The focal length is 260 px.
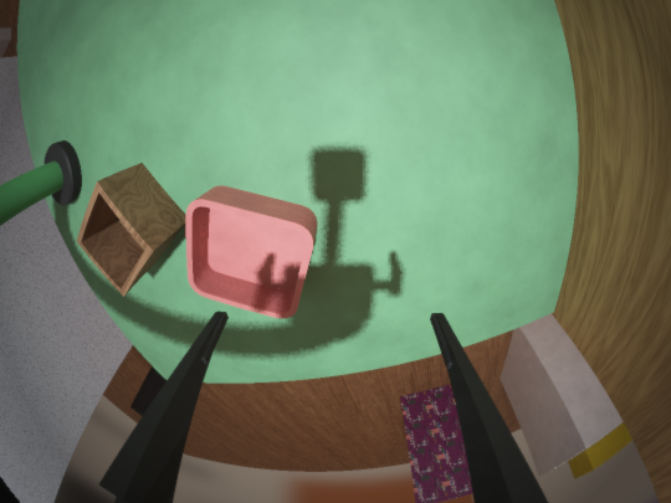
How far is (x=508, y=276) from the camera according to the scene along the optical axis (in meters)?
0.278

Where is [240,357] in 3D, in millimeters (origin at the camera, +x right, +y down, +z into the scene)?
(-146, 163, 362)

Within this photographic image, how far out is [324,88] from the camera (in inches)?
7.36

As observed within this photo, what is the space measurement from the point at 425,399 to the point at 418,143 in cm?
201.5

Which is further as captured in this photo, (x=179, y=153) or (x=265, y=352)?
(x=265, y=352)

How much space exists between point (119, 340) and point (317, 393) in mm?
1528

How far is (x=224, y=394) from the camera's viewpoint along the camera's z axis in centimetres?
188.9

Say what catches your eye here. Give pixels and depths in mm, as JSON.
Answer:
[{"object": "bin", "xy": [142, 219], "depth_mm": 192}, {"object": "tray", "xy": [249, 250], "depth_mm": 263}]

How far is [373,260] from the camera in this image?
0.268 metres

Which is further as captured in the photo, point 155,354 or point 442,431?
point 442,431

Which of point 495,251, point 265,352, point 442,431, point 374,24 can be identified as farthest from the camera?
point 442,431

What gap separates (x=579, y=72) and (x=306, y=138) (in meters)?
0.303

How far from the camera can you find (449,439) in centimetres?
135.1

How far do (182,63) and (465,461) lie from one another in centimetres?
207.9

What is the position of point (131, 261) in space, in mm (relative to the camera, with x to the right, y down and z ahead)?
(-242, 16, 244)

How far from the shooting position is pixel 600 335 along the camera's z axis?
20.1 centimetres

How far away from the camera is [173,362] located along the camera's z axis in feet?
1.289

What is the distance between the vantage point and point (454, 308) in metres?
0.303
